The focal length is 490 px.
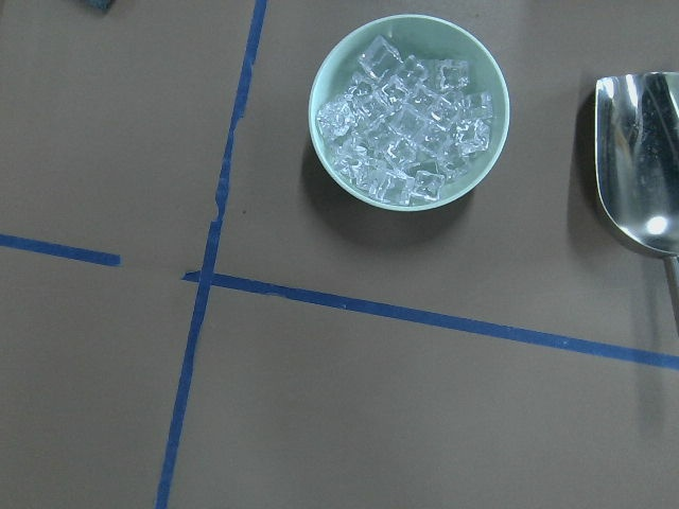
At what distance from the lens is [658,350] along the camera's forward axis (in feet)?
1.213

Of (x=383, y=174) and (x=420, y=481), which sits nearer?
(x=383, y=174)

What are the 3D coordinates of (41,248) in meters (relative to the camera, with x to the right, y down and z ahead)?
(-0.245, -0.003, 0.401)

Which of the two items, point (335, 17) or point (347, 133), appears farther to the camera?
point (335, 17)

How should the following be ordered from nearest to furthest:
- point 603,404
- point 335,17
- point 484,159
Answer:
point 484,159
point 603,404
point 335,17

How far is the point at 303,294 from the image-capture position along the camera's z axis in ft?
1.270

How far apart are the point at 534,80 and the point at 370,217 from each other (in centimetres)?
16.8

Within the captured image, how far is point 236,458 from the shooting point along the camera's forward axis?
15.09 inches

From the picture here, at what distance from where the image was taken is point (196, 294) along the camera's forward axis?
392mm

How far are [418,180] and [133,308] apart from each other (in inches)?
9.69

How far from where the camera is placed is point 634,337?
371mm

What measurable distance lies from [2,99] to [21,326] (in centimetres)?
19.0

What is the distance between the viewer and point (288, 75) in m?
0.397

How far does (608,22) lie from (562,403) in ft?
0.980

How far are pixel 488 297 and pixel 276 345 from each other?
6.67 inches

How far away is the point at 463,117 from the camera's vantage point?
1.152ft

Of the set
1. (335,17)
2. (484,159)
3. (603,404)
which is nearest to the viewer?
(484,159)

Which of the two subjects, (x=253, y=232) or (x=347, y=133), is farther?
(x=253, y=232)

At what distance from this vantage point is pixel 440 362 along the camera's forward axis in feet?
1.242

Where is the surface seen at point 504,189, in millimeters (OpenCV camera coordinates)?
(127, -50, 382)

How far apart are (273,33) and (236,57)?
3.6cm

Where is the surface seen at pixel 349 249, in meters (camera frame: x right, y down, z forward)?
(0.007, -0.002, 0.387)

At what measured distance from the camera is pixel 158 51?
40.4cm
